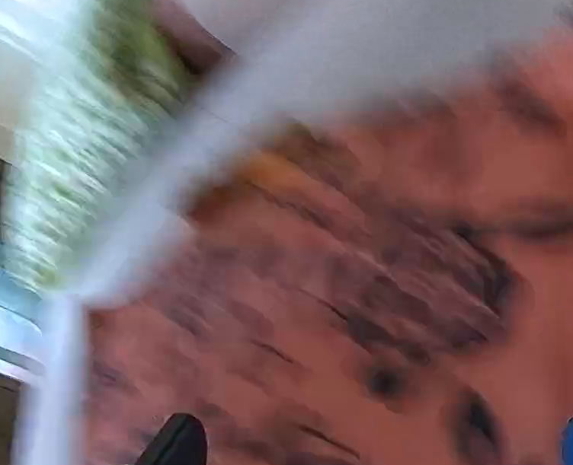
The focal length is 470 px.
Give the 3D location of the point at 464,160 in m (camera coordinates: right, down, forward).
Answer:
(0.072, -0.031, 0.182)

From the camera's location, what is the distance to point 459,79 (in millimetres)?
245

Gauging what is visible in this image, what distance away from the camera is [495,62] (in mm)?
228

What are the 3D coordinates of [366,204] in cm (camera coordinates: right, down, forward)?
(3.7, -1.3, 21.8)

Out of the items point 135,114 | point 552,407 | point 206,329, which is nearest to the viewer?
point 552,407

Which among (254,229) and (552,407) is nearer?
(552,407)

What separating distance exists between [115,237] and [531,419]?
2.068 feet

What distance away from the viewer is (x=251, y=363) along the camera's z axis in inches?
8.79

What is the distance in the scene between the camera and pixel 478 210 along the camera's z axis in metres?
0.161

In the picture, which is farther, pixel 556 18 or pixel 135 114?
pixel 135 114

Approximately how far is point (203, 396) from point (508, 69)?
0.227 metres

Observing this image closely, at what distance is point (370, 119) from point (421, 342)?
5.90 inches

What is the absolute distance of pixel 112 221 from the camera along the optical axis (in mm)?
711

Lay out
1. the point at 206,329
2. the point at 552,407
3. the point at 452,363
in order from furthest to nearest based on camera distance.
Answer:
1. the point at 206,329
2. the point at 452,363
3. the point at 552,407

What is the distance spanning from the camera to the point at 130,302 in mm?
400

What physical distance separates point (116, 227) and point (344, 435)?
0.583m

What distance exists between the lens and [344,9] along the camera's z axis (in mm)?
441

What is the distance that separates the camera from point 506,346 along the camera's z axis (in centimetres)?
12.6

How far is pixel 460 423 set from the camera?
0.408 ft

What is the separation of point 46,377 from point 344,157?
2.298 ft

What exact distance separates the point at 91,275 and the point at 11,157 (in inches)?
36.71

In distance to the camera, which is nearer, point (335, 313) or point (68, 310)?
point (335, 313)

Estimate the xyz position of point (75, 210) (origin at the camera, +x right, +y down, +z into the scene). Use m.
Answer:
(-0.365, -0.044, 0.747)
